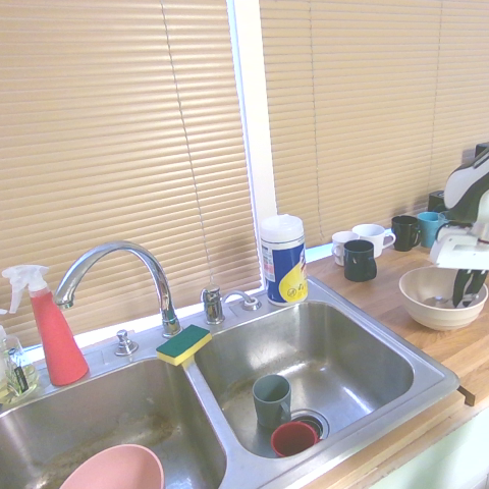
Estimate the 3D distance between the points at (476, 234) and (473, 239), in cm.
1.6
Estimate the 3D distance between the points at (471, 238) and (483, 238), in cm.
2.2
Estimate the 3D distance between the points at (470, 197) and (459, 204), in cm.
2.4
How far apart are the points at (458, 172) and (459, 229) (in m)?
0.165
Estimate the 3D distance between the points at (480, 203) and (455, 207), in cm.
3.8
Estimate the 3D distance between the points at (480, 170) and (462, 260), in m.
0.251
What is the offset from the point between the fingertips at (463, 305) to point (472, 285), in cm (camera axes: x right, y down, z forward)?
0.9, -4.5, -2.6
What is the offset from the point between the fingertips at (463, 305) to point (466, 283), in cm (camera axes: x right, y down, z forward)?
-0.8, -5.0, -3.7
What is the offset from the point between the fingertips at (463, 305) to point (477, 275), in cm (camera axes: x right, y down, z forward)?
1.3, -6.8, -4.2
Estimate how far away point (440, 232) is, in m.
0.793
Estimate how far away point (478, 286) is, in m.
0.847
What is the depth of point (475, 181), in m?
0.616
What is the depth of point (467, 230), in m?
0.795
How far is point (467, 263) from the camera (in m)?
0.811
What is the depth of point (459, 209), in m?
0.657
